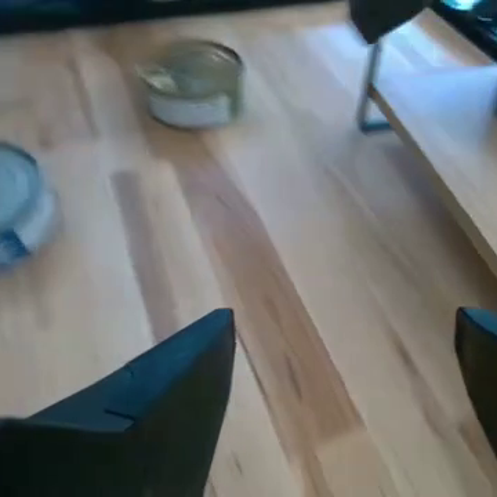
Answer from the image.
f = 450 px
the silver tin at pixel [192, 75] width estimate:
2.9 in
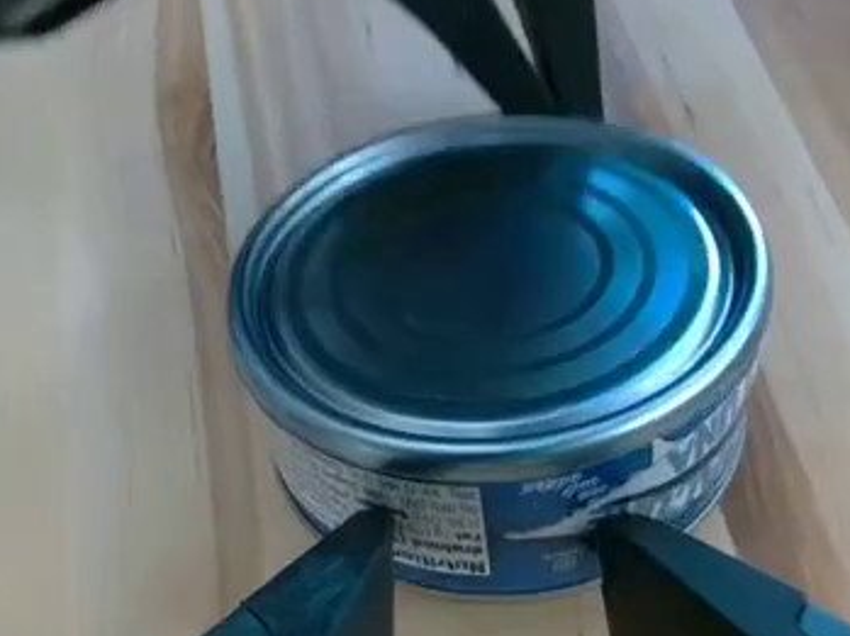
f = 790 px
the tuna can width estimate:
2.9 in
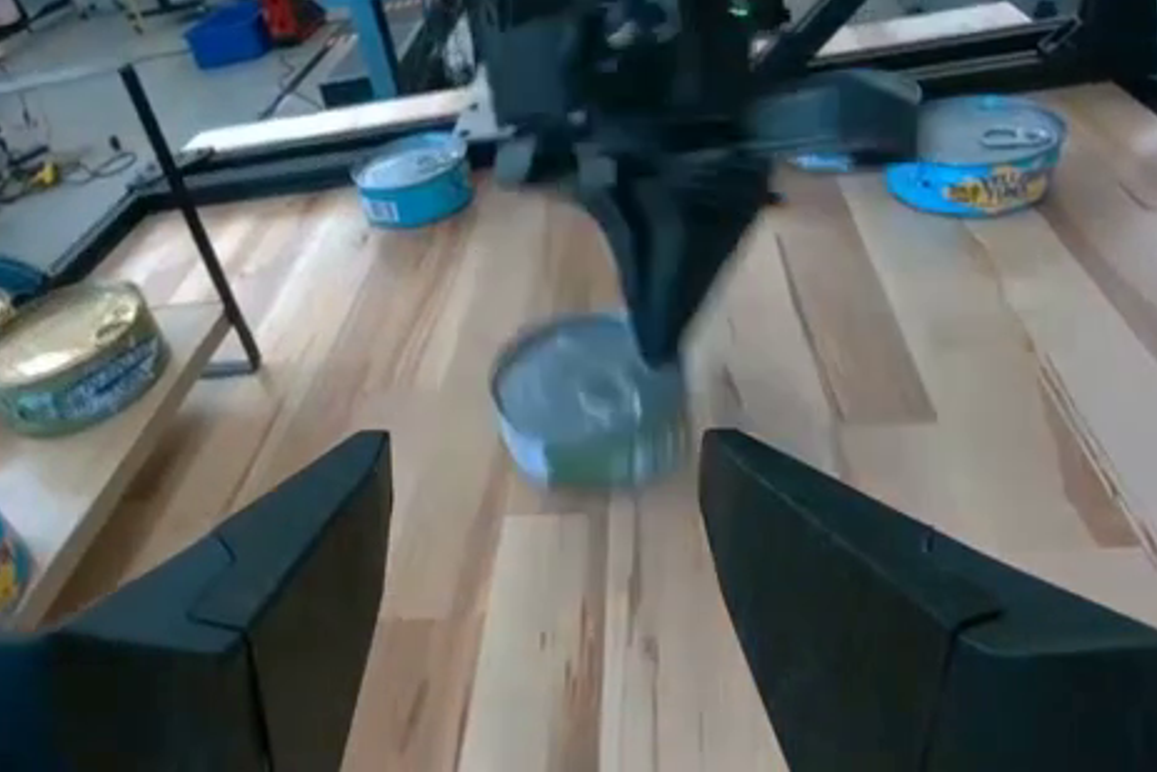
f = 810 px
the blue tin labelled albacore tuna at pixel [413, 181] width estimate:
3.1 in
